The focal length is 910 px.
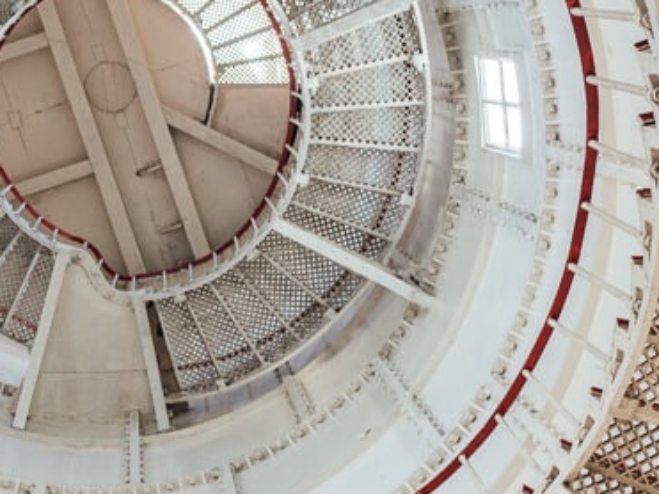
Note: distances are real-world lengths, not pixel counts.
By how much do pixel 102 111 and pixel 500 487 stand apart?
9.66 m

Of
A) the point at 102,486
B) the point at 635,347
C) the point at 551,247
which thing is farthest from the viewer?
the point at 102,486

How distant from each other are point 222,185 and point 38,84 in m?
3.57

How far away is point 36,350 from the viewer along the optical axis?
40.8ft

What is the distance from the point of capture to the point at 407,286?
11224 mm

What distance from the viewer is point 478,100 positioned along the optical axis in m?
10.7

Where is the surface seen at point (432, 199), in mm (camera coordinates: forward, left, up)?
(11993, -1274, 607)

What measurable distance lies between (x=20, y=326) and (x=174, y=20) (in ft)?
18.7

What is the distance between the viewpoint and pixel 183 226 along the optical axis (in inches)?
601

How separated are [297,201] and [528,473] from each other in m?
5.92

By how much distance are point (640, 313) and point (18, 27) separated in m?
11.4

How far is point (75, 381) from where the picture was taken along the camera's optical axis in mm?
12777

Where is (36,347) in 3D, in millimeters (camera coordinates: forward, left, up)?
(12474, 4158, -1429)

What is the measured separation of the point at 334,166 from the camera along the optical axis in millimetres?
12762

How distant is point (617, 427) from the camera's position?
7248mm

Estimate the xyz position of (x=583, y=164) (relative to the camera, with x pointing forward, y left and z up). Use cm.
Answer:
(800, -208, 69)

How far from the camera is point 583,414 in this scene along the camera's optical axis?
8021 millimetres

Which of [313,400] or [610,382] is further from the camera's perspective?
[313,400]

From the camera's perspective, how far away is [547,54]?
829cm

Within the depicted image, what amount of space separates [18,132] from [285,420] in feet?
22.4

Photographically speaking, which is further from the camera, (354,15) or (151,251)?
(151,251)

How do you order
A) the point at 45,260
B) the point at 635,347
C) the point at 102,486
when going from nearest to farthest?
the point at 635,347 < the point at 102,486 < the point at 45,260

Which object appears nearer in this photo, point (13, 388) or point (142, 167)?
point (13, 388)
